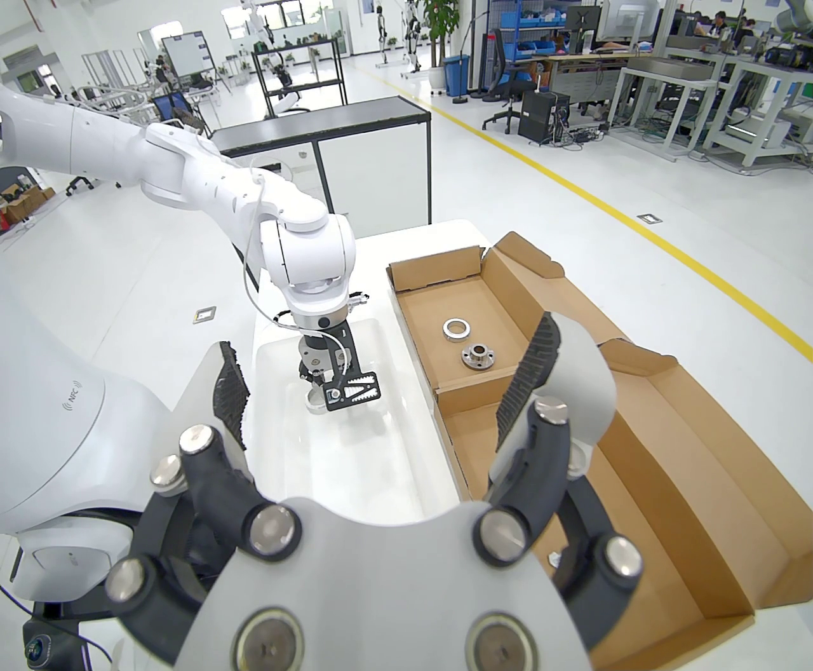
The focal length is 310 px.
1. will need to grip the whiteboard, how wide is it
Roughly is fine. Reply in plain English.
The whiteboard is roughly 0.5 m across.
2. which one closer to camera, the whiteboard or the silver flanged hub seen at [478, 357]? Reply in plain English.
Of the silver flanged hub seen at [478, 357] and the whiteboard, the one nearer the lens is the silver flanged hub.
